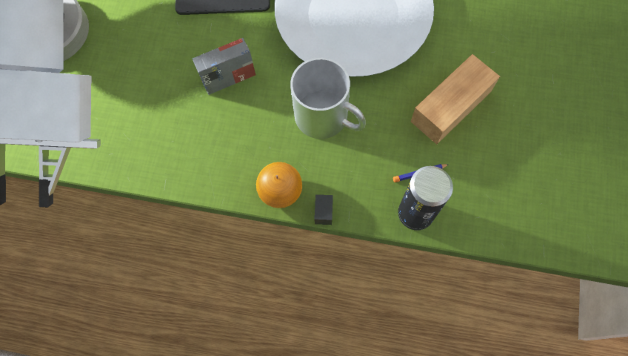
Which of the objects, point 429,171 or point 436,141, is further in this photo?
point 436,141

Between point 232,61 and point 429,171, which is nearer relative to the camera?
point 429,171

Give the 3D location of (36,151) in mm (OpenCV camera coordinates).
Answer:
(-433, -41, 849)

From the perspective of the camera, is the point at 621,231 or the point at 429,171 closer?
the point at 429,171

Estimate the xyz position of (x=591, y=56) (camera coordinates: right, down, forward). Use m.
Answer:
(0.449, -0.196, 0.880)

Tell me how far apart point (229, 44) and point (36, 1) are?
1.484 ft

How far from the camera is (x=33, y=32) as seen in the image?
382mm

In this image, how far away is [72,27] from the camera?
0.881 metres

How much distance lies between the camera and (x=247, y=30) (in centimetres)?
91.2

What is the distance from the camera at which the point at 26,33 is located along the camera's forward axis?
1.245ft

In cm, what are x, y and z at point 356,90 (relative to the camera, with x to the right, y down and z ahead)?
(6.8, -14.0, 87.1)

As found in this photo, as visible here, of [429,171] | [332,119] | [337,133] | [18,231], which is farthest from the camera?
[18,231]

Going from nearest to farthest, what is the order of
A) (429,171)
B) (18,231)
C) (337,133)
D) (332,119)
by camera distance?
(429,171) < (332,119) < (337,133) < (18,231)

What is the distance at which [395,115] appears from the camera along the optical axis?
85.5cm

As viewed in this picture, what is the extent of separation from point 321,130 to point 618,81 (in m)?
0.481

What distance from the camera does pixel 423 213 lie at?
70.7 centimetres

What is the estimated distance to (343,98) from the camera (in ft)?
2.481

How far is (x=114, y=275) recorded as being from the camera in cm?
141.3

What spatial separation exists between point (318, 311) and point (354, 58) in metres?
0.723

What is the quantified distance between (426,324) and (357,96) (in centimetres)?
72.5

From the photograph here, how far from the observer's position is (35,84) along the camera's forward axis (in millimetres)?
389

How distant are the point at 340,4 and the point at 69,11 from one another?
0.447 meters

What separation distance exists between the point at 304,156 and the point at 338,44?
20.3 cm
